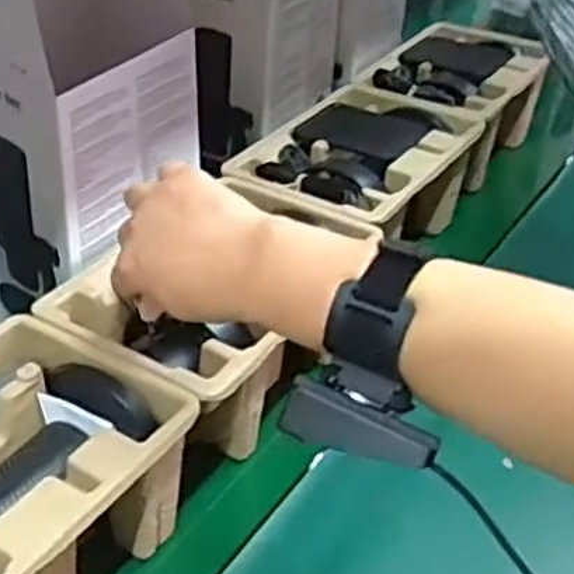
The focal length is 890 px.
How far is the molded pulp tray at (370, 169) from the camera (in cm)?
80.0
